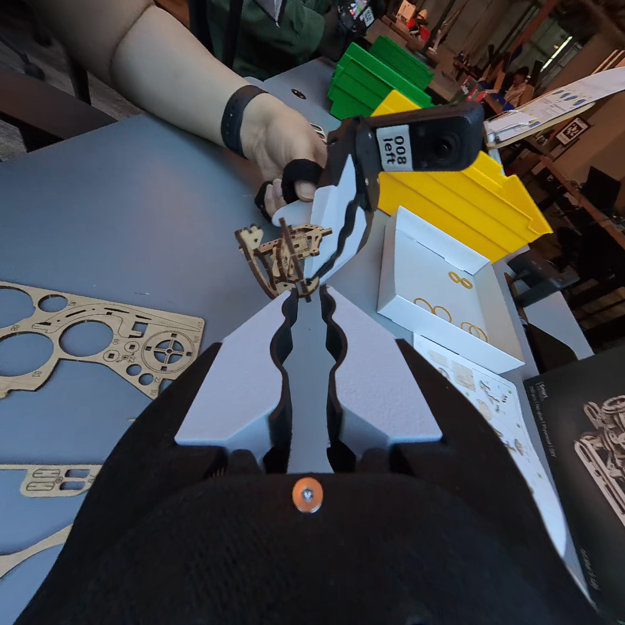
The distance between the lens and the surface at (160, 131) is 29.4 centimetres.
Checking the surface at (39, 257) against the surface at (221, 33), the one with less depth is the surface at (39, 257).
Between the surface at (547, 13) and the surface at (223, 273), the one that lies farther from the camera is the surface at (547, 13).
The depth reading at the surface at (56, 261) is 17.4 centimetres.
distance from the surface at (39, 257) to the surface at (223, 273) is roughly 11.5 centimetres
